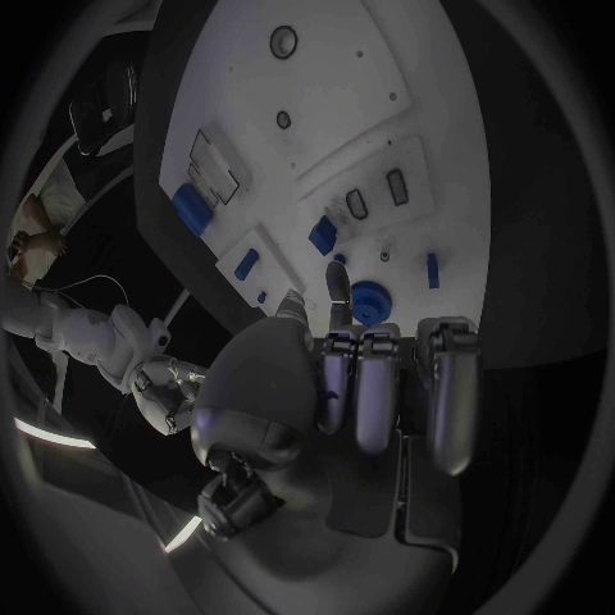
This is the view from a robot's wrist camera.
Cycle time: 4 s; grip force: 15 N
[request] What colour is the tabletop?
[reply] White or light grey
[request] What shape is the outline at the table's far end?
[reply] The outline at the far end of the table is round.
[request] Pixel <245, 172> to pixel <346, 158>, how far? (in mm)
[reply] 106
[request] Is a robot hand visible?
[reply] Yes, it is
[request] Determine the distance from pixel <428, 140> to pixel <402, 265>. (in mm)
[reply] 103
[request] Estimate how far the round blue disc at <369, 304> lies from pixel <299, 147> in the physical scene. (in mm)
[reply] 153
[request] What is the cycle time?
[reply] 4 s
